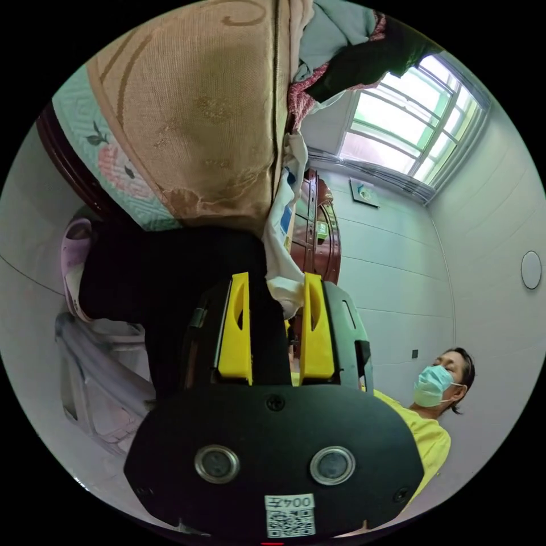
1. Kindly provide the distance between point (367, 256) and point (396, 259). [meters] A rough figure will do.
~0.51 meters
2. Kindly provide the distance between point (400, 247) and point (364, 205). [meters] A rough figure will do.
~0.88 meters
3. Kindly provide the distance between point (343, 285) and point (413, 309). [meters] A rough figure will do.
~1.13 meters
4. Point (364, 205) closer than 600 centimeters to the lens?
yes
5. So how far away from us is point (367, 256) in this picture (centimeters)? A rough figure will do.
~191 centimeters
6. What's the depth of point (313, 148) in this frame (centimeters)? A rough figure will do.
~213 centimeters
